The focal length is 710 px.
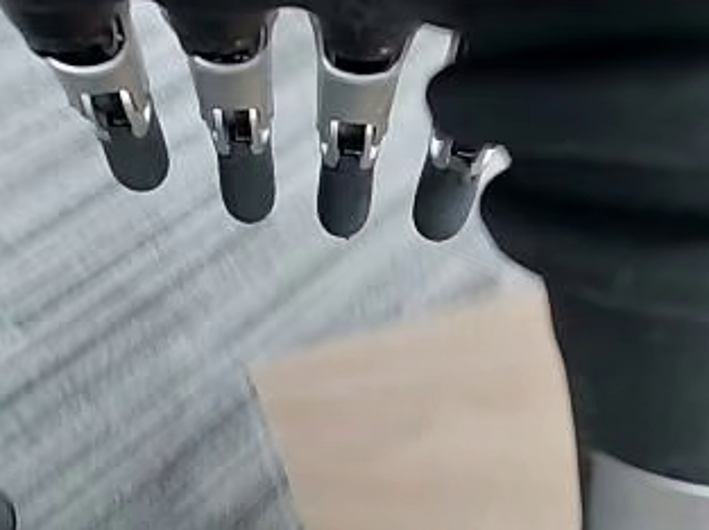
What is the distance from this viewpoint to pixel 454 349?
1.291ft

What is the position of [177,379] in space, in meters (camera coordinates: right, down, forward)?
(-0.159, 0.102, 0.621)

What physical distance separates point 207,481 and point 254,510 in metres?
0.055

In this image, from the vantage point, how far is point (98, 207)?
0.624 m

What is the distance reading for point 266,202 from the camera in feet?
0.634

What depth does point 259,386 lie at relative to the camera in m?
0.616

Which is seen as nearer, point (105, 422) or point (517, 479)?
point (517, 479)

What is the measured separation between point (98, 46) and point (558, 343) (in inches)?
3.75

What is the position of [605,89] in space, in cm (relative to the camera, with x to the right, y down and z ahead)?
(1.7, -1.2, 5.4)

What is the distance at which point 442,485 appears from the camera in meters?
0.429

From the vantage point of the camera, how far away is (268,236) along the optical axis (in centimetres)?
70.7

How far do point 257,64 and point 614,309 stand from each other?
0.365ft

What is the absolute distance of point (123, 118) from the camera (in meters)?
0.151

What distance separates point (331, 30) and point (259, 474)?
567 millimetres

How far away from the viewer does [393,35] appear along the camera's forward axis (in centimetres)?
13.0

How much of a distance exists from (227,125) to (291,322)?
535mm

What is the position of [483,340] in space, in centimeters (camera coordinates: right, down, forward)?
(6.7, 4.0, 37.4)

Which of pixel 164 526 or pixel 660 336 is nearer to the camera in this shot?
pixel 660 336

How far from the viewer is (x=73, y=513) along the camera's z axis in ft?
1.791

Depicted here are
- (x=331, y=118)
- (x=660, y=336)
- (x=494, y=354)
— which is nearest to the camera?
(x=660, y=336)

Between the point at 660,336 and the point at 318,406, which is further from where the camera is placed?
the point at 318,406

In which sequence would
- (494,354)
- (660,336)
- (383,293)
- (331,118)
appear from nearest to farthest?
(660,336)
(331,118)
(494,354)
(383,293)

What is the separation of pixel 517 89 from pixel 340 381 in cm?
45.1
